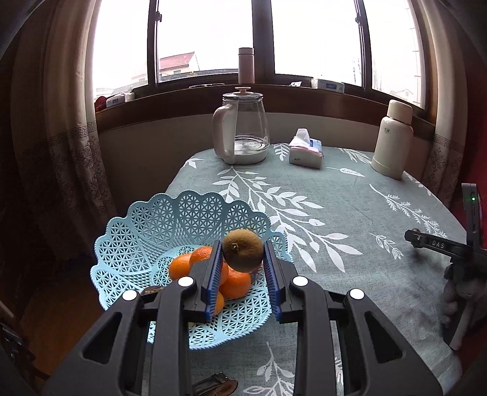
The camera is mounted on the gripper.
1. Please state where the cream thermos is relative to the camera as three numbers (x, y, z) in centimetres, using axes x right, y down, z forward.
(46.1, -18.0, 41.1)
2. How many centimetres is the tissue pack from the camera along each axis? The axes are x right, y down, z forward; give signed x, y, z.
(17.5, -13.5, 47.4)
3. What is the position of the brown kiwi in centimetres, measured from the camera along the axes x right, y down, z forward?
(0.1, 3.3, 11.0)
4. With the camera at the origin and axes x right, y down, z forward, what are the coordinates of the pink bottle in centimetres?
(1.7, -52.3, 59.9)
